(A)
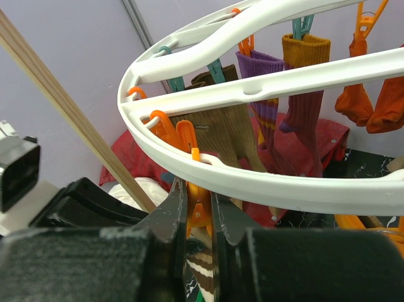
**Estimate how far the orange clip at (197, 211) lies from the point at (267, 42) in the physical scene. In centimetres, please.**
About 55.5 centimetres

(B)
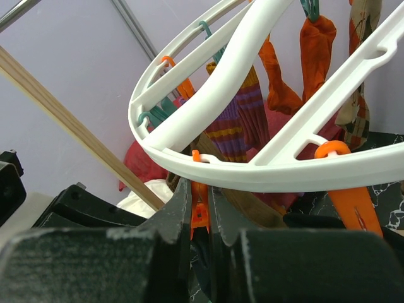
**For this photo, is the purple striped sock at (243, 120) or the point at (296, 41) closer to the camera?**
The purple striped sock at (243, 120)

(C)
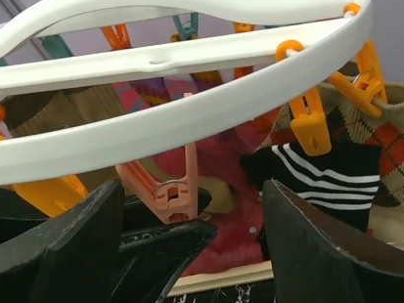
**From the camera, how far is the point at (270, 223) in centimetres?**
About 13.4 centimetres

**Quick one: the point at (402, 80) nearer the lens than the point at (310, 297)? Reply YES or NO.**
NO

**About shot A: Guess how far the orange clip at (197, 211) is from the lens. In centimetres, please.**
About 13.2 centimetres

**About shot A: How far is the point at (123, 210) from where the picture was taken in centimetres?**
About 22.4 centimetres

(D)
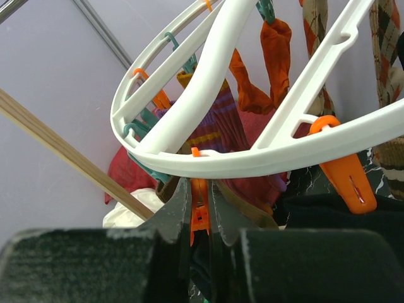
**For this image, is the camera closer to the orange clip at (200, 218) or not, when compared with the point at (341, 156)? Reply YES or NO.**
NO

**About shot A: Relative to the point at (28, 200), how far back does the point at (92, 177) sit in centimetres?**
About 65.4 centimetres

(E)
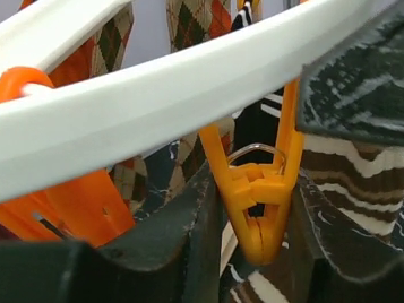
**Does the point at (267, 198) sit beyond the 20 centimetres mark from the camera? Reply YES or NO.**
NO

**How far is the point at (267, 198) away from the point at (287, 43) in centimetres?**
About 4.4 centimetres

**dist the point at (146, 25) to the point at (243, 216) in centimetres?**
About 59.4 centimetres

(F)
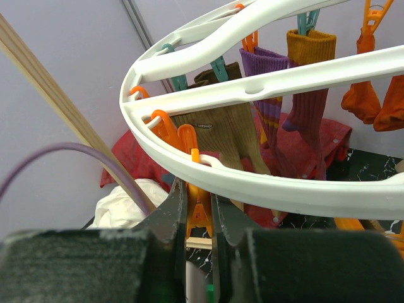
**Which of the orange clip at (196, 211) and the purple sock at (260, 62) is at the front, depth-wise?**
The orange clip

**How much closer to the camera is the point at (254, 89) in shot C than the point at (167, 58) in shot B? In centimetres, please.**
14.8 centimetres

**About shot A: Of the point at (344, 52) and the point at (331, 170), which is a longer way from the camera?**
The point at (331, 170)

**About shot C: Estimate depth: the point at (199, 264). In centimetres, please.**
About 55.9 centimetres

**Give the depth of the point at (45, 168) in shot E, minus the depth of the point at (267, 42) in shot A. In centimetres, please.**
-50.1 centimetres

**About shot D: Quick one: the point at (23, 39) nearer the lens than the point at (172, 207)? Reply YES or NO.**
NO

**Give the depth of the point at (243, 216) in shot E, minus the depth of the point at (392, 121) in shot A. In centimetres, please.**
-21.3 centimetres

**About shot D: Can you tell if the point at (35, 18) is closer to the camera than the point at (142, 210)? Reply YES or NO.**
NO

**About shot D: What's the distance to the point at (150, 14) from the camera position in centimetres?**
About 66.7 centimetres

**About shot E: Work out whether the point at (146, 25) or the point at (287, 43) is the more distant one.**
The point at (146, 25)

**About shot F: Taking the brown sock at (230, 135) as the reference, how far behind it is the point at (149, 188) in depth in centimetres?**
About 29.9 centimetres

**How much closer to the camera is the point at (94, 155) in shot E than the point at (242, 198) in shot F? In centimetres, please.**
2.5 centimetres

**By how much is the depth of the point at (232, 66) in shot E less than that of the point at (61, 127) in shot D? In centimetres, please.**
68.4 centimetres

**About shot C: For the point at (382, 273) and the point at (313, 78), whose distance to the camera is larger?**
The point at (313, 78)

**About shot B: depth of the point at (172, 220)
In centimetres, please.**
About 8.7 centimetres

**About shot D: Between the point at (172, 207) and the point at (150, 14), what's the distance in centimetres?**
About 70.8 centimetres

